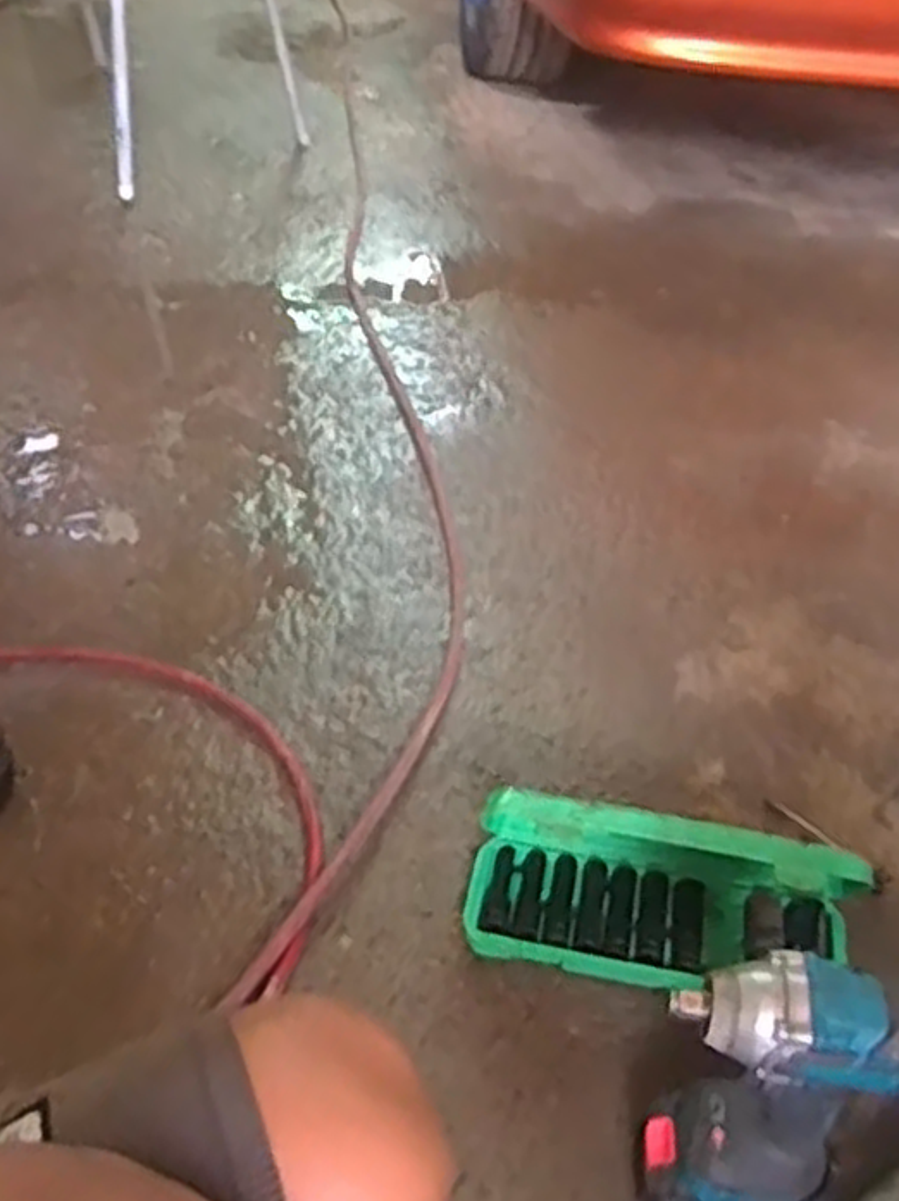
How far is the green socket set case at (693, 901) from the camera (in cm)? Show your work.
Edges: (471, 867), (847, 937)
True span ≈ 28.9 cm
Apparent span = sqrt((847 - 471)^2 + (937 - 867)^2) = 382 px
Focal length ≈ 1130 px
Distance = focal length * true span / apparent span = 1130 * 28.9 / 382 = 85.5 cm
